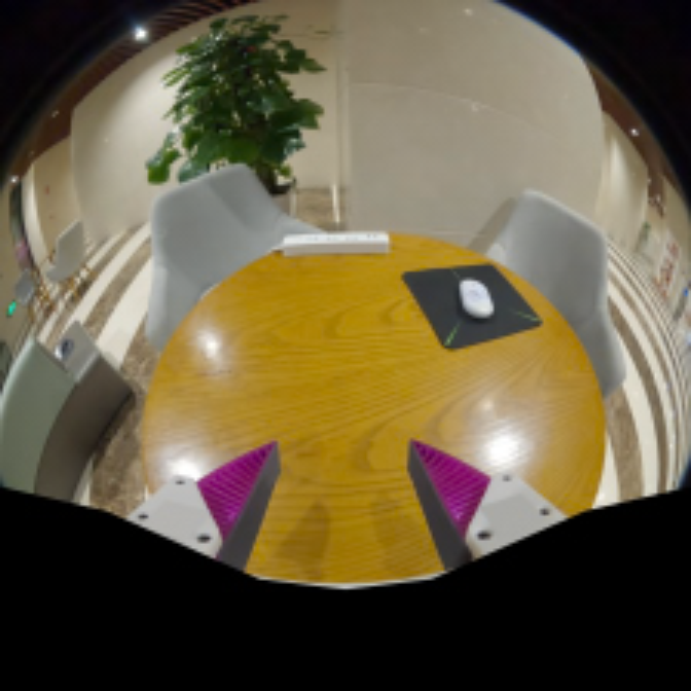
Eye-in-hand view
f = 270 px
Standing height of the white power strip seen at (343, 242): 2.8 centimetres
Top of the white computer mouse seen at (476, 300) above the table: 2.6 centimetres
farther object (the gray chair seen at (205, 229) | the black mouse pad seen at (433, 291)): the gray chair
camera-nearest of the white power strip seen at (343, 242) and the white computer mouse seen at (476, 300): the white computer mouse
